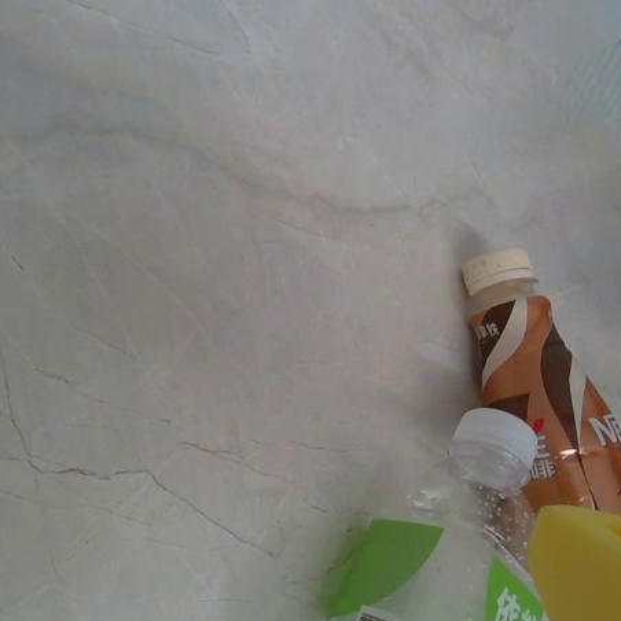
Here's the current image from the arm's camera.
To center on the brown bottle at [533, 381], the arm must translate right.
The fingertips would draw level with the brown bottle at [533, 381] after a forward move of 141 mm.
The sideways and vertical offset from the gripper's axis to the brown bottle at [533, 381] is 126 mm to the right and 55 mm down.
